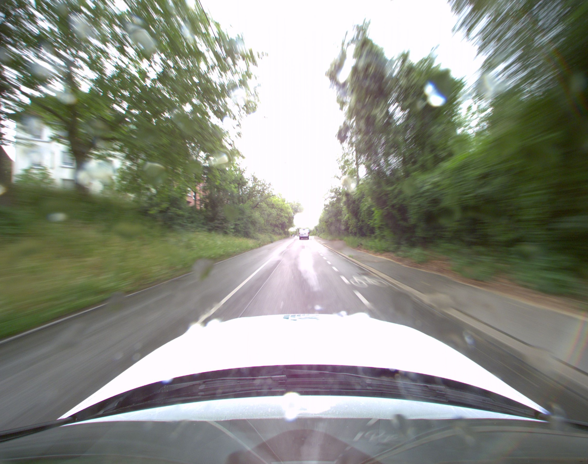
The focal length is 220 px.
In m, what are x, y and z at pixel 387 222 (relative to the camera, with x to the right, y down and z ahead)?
(5.03, -0.44, 12.38)

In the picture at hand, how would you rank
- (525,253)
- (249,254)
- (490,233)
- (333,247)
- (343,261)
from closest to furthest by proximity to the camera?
(525,253) → (490,233) → (343,261) → (249,254) → (333,247)

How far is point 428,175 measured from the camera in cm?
884

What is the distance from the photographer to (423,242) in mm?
10111

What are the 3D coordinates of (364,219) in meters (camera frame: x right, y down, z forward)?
(5.35, -0.88, 17.62)

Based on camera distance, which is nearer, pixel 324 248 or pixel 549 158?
pixel 549 158

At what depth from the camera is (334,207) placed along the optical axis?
2865 cm

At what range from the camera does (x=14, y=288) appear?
4.75 metres

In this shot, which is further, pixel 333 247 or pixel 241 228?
pixel 241 228

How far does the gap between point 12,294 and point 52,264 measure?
2.00 meters

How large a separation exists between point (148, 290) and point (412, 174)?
10.9 m

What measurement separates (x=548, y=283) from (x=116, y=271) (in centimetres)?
1086

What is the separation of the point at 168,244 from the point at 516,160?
12.6 metres

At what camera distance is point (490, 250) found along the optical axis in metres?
6.85

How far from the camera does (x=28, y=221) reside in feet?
21.5

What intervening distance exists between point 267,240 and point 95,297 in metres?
30.3

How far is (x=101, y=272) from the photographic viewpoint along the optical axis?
6878mm

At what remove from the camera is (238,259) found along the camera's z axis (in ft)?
46.3

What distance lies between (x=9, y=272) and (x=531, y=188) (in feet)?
38.6

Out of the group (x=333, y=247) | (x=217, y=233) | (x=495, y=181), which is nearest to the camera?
(x=495, y=181)

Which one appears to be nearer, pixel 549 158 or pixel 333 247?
pixel 549 158

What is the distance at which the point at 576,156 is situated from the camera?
3.46 meters

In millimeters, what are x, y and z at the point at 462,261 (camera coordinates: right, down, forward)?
(4721, 864, 6321)
